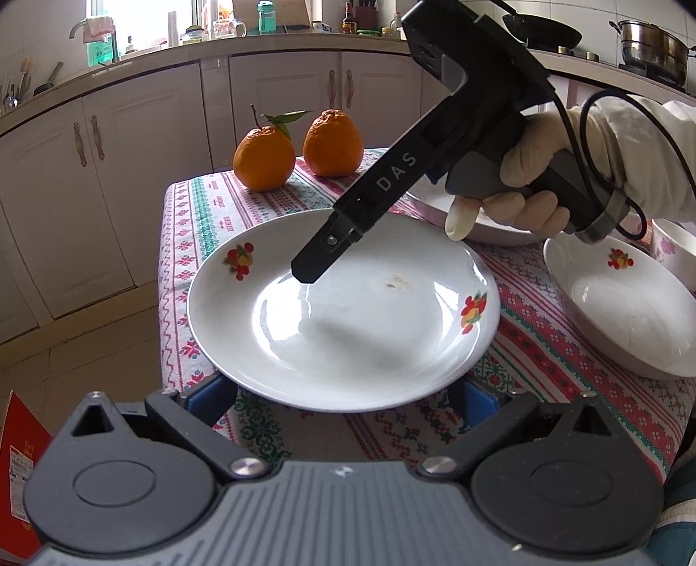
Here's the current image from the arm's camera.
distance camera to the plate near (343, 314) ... 18.9 cm
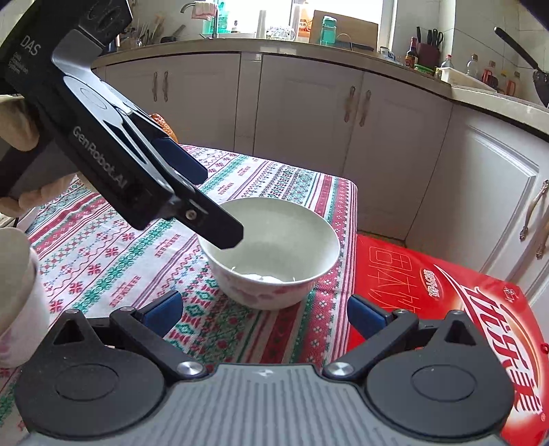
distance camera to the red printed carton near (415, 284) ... 25.2 cm
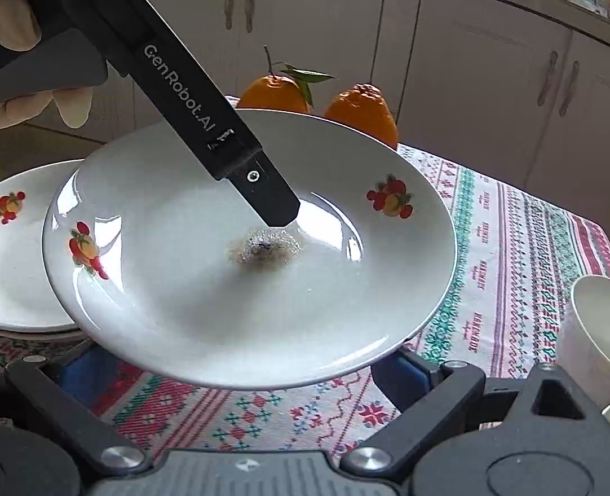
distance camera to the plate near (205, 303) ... 15.2 cm
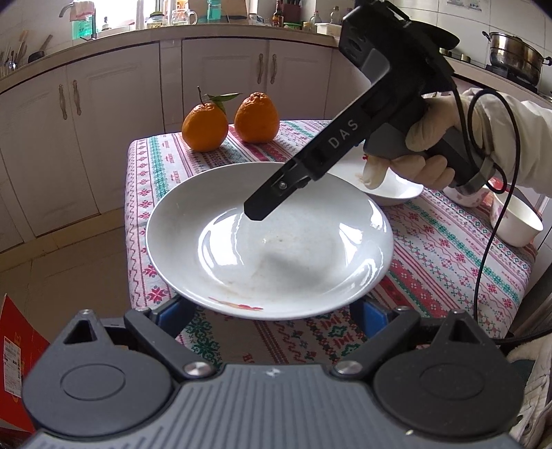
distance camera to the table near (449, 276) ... 22.5 cm
